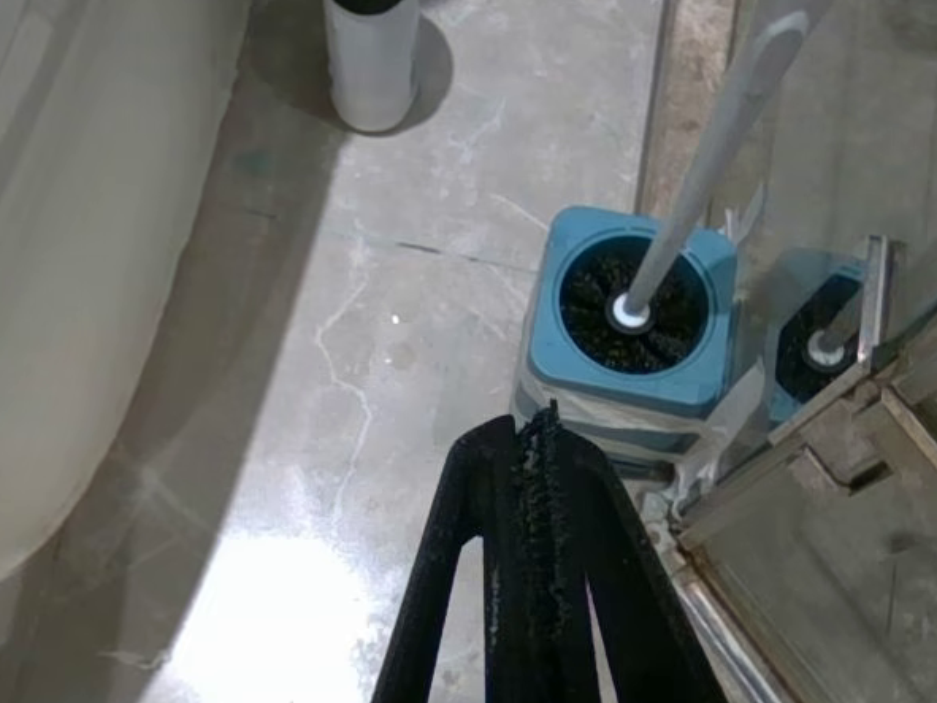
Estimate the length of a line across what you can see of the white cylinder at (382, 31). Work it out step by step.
Real span ≈ 5.8 cm
Endpoints: (327, 31), (417, 31)
Span in pixels = 417 - 327 = 90 px
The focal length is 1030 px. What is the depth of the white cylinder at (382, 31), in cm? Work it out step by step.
Distance from the camera = focal length · real span / span in pixels = 1030 · 5.8 / 90 = 66.4 cm
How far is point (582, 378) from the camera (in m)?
0.516
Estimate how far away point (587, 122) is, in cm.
76.1
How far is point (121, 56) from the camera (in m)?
0.507
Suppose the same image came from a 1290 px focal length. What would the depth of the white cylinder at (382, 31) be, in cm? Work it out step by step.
Distance from the camera = focal length · real span / span in pixels = 1290 · 5.8 / 90 = 83.1 cm
